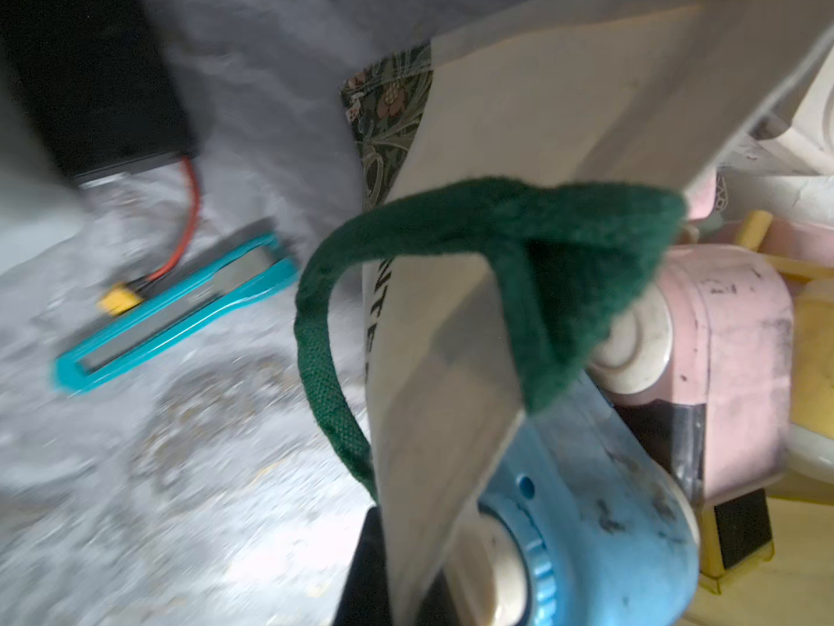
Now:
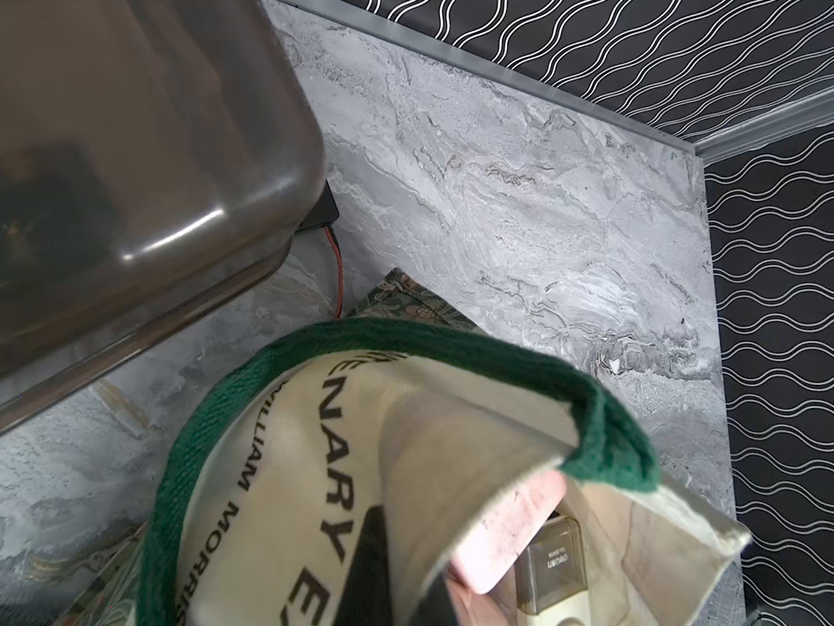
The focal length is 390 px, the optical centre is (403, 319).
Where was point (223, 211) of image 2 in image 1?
moved
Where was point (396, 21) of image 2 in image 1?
out of view
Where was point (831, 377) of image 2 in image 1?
out of view
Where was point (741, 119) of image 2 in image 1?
out of view
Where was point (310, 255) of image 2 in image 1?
[207, 171]
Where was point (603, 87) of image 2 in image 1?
out of view
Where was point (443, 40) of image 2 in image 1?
out of view
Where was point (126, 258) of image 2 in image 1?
moved
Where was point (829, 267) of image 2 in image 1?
out of view
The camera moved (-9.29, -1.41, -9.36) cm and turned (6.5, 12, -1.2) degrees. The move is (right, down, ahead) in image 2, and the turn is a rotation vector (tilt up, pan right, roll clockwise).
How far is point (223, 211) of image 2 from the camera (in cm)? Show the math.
Same point in image 1: it moved, so can't triangulate
Depth ≈ 8.7 cm
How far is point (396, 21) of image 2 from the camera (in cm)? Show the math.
Same point in image 1: out of view, so can't triangulate
Depth ≈ 39.1 cm
